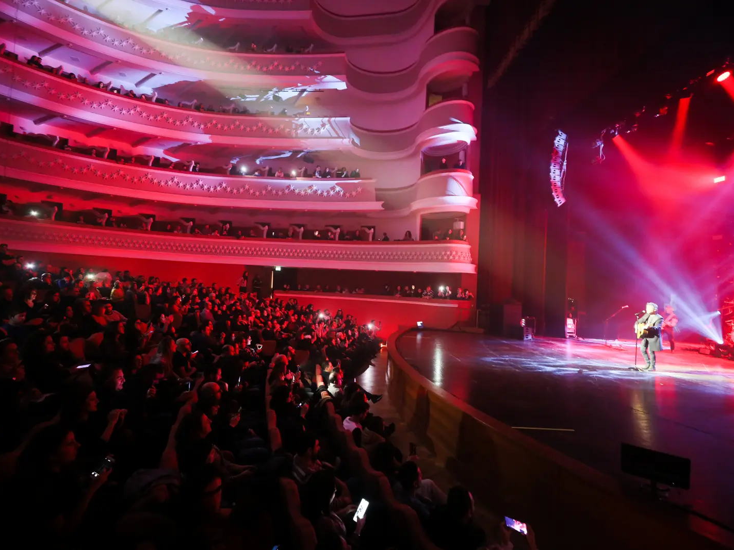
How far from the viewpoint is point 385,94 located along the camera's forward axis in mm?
19004

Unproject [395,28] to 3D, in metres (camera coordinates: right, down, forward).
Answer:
(1.23, -10.87, 18.60)

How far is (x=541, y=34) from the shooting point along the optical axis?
9.77 m

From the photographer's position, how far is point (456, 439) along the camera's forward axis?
13.4 ft

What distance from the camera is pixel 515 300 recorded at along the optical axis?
1277cm

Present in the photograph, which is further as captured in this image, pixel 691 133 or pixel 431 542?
pixel 691 133

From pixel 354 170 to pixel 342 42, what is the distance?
6051 millimetres

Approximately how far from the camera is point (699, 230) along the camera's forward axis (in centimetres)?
1089

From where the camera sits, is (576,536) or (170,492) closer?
(170,492)

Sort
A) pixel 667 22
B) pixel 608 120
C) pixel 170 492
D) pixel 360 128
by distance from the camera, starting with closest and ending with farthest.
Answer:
pixel 170 492 < pixel 667 22 < pixel 608 120 < pixel 360 128

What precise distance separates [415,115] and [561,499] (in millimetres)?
17712

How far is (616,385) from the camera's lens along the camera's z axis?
586 centimetres

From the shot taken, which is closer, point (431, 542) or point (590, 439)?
point (431, 542)

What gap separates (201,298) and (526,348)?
26.9 ft

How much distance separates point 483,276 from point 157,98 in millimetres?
15528

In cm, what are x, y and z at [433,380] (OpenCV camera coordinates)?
(86, 139, 556)

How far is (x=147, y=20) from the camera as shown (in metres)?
17.5

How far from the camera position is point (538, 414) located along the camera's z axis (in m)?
4.24

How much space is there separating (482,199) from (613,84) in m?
7.81

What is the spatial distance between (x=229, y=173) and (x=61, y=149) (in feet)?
19.0

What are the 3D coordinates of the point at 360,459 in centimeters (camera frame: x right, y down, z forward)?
(-4, 122, 279)

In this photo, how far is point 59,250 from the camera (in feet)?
45.6

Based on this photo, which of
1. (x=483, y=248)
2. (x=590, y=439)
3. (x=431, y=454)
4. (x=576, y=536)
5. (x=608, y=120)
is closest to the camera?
(x=576, y=536)
